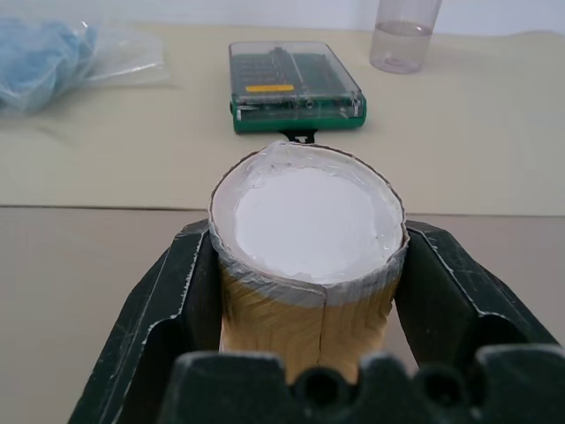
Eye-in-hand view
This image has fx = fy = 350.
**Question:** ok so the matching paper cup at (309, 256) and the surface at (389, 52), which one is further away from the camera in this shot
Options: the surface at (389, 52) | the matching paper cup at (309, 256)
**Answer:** the surface at (389, 52)

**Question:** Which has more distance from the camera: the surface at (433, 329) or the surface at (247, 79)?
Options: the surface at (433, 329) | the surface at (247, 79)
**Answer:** the surface at (247, 79)

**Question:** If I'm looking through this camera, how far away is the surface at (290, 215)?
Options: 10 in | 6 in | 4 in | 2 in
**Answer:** 4 in

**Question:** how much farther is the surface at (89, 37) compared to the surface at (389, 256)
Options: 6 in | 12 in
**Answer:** 12 in

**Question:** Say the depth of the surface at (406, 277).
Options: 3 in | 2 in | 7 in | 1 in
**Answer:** 3 in

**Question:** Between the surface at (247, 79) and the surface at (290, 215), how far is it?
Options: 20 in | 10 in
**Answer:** 10 in

